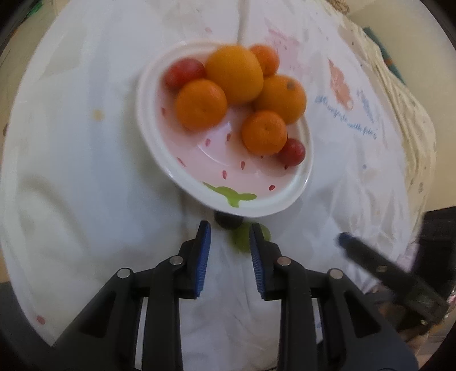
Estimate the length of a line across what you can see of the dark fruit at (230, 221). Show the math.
Actual span ≈ 2.5 cm
Endpoints: (214, 218), (241, 224)
Span in the image = √((241 - 214)² + (224 - 218)²) = 28 px
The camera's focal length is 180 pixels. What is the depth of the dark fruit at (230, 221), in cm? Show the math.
Distance from the camera = focal length · actual span / span in the image = 180 · 2.5 / 28 = 16.1 cm
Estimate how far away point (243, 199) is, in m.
0.145
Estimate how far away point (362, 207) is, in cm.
27.7
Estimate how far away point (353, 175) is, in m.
0.262
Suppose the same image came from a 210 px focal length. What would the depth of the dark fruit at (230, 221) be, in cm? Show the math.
Distance from the camera = focal length · actual span / span in the image = 210 · 2.5 / 28 = 18.8 cm
